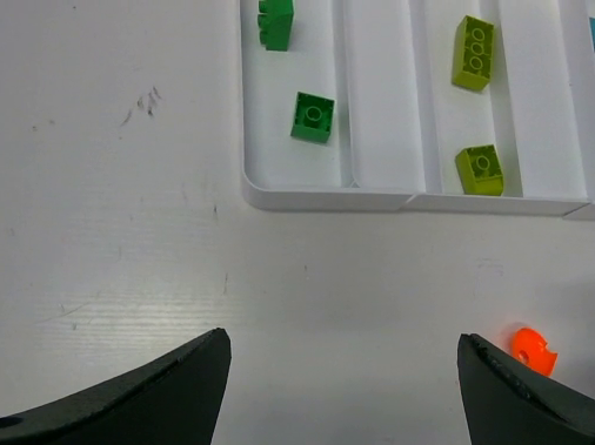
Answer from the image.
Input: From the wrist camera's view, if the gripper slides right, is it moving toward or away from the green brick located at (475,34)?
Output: Toward
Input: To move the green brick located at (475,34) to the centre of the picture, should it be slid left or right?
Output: Left
